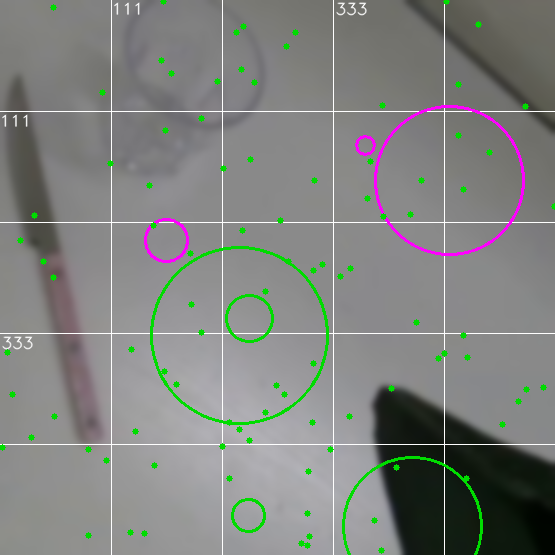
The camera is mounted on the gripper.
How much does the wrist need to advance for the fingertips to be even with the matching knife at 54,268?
~202mm.
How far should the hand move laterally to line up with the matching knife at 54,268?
Left 81mm.
